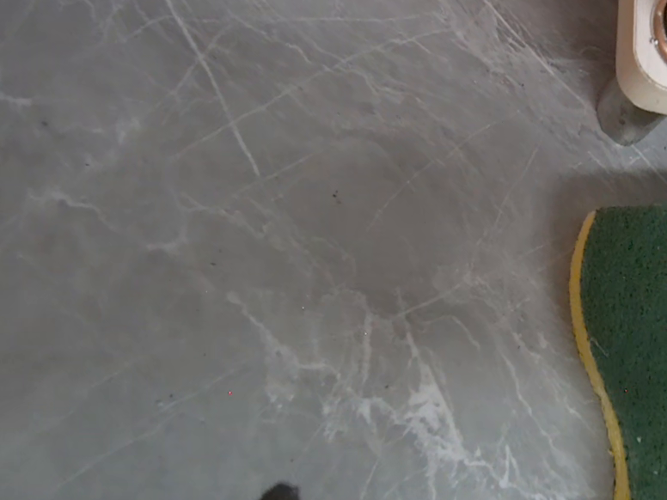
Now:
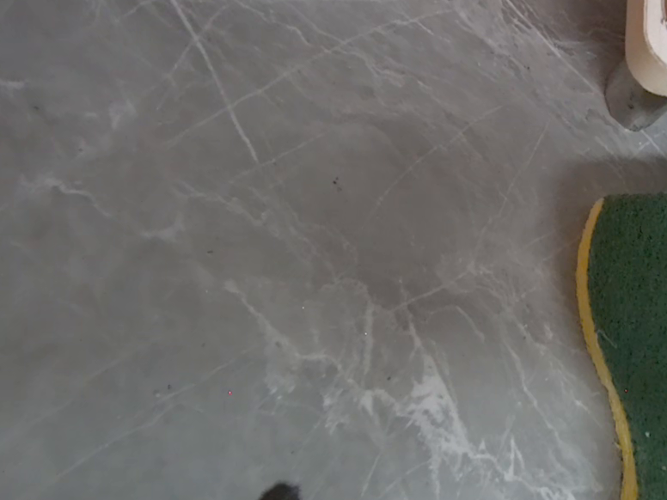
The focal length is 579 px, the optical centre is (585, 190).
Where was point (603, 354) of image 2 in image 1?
[596, 361]
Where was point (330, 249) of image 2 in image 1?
[330, 261]
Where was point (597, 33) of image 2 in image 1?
[589, 51]
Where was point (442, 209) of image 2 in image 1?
[439, 221]
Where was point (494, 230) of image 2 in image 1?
[490, 242]
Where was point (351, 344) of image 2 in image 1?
[350, 354]
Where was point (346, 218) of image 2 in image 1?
[346, 231]
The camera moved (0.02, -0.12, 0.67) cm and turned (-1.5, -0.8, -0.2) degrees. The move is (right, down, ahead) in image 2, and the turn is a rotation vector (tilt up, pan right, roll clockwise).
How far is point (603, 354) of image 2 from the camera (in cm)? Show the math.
Match in image 1: (596, 361)
Lens distortion: small, but non-square pixels can throw off triangulation
Depth: about 18.2 cm
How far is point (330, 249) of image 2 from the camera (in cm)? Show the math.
Match in image 1: (330, 261)
Lens distortion: small
Without the rotation = (330, 261) rotated by (1.5, 0.8, 0.2) degrees = (340, 244)
Parallax in x = 340 - 330 = 10 px
Pixels from centre = 340 - 585 = -245 px
Depth = (focal length * move right - pixels from centre * move ahead) / parallax = (579 * 0.02 - (-245) * 0.67) / 10 = (11.58 - (-164.15)) / 10 = 175.73 / 10 = 17.6 cm
